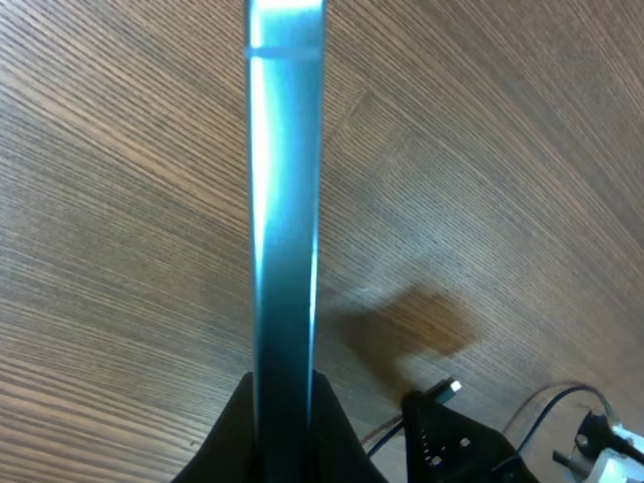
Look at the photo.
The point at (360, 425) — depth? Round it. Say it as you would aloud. Thirteen inches
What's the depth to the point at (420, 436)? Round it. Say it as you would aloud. Twelve inches
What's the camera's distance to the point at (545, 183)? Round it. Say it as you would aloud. Twelve inches
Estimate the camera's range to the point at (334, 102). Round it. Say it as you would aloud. Nine inches
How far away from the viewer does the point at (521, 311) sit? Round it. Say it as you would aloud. Fourteen inches
